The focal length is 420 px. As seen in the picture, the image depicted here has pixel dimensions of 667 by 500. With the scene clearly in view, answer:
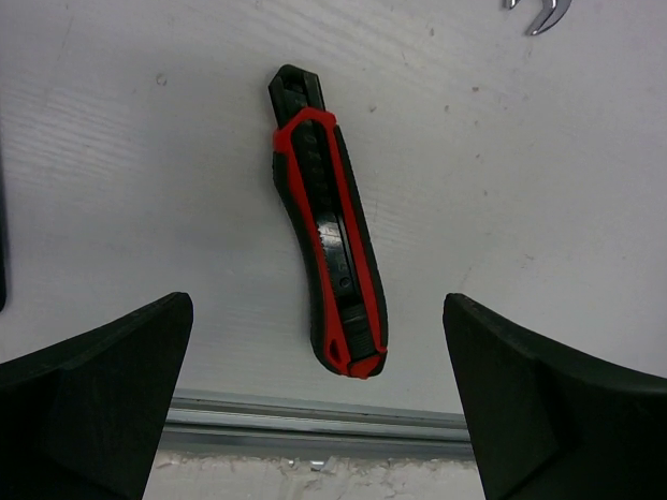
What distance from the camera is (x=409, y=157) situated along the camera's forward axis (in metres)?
0.20

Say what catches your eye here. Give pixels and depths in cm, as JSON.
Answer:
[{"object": "metal rail", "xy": [307, 421], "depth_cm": 24.7}]

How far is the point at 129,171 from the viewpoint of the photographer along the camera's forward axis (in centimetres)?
16.8

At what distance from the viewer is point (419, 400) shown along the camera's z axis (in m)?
0.26

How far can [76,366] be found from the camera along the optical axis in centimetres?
8.4

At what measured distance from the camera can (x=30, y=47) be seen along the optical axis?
0.14 m

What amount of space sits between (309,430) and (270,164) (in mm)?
162

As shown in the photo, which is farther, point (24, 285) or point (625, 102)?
point (625, 102)

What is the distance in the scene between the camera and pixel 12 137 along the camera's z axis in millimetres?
154

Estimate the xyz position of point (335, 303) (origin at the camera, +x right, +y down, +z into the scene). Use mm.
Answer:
(1, 25, 199)

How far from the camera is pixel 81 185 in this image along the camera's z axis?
0.17m

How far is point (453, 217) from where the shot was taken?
0.706ft

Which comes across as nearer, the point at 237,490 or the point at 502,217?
the point at 502,217

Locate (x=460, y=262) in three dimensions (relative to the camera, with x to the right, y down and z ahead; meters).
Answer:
(0.069, 0.007, 0.228)

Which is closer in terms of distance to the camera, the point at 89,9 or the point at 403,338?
the point at 89,9

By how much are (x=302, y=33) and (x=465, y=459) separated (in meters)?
0.29

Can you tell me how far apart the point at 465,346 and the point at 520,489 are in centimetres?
4.3

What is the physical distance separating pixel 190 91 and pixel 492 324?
13.7 cm
